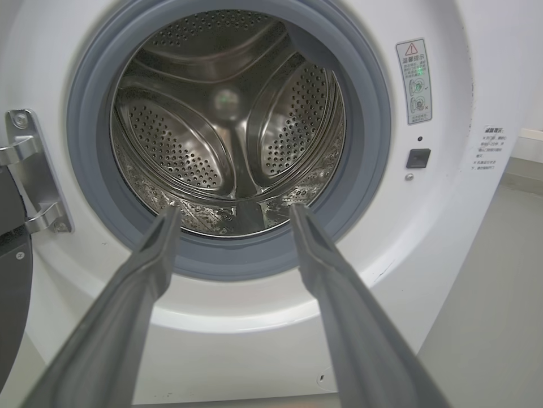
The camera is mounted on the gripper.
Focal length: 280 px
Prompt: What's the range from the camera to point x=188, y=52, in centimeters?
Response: 55.3 centimeters

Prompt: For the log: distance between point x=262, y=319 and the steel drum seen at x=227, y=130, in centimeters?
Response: 42.6 centimeters

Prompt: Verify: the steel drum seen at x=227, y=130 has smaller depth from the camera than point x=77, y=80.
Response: no

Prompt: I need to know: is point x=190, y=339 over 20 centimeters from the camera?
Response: yes

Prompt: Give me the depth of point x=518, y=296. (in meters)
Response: 0.788 meters

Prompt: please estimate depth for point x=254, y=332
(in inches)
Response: 16.2 inches

